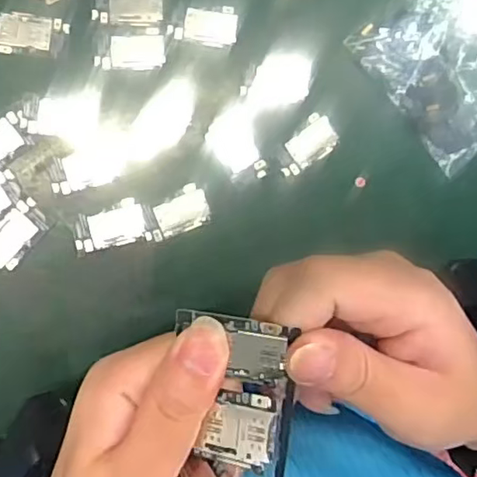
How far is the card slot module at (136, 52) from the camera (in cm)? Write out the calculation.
Endpoints: (97, 55), (166, 55)
True span ≈ 3.7 cm
Apparent span = 166 - 97 = 69 px
Focal length ≈ 570 px
Depth = focal length × true span / apparent span = 570 × 3.7 / 69 = 30.6 cm
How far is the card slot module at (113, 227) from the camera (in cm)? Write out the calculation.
Endpoints: (74, 239), (151, 222)
True span ≈ 4.2 cm
Apparent span = √((151 - 74)² + (239 - 222)²) = 79 px
Depth = focal length × true span / apparent span = 570 × 4.2 / 79 = 30.3 cm
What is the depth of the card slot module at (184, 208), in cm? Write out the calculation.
Endpoints: (154, 219), (207, 201)
True span ≈ 3.0 cm
Apparent span = √((207 - 154)² + (219 - 201)²) = 56 px
Depth = focal length × true span / apparent span = 570 × 3.0 / 56 = 30.5 cm
